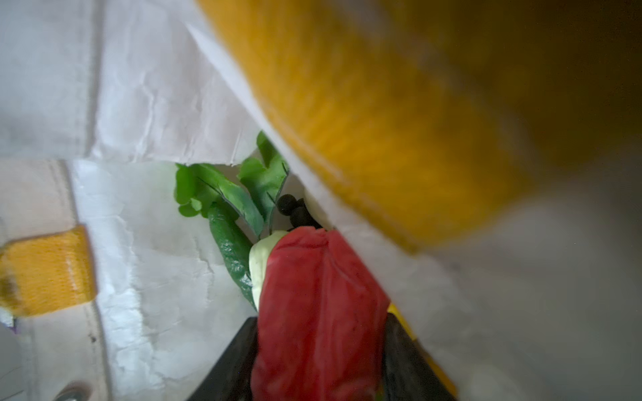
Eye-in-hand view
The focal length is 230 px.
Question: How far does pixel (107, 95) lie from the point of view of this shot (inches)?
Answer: 3.1 in

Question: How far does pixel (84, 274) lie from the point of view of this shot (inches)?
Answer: 4.9 in

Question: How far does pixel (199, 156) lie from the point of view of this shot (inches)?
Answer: 4.6 in

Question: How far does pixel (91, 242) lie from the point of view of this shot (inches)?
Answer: 4.9 in

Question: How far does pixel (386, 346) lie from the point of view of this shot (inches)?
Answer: 3.1 in

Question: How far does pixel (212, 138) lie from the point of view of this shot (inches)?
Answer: 4.6 in

